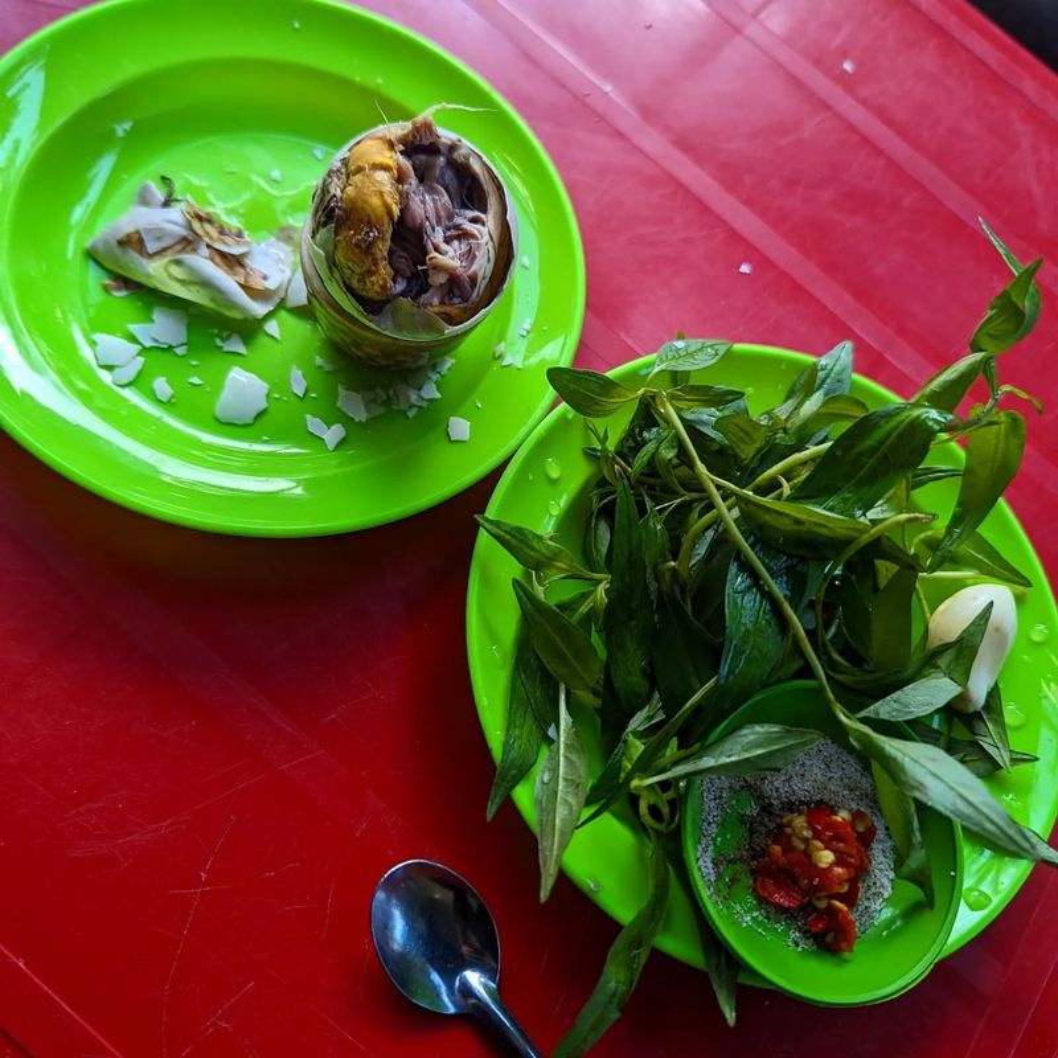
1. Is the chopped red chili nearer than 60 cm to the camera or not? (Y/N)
Y
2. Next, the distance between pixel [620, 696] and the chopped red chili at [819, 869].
6.1 cm
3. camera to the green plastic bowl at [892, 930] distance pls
Estimated at 38.3 cm.
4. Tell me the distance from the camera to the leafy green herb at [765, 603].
It's 37.0 cm away.
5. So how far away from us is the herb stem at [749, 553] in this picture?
Around 36.7 cm.
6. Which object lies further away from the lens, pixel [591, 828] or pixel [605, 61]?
Probably pixel [605, 61].
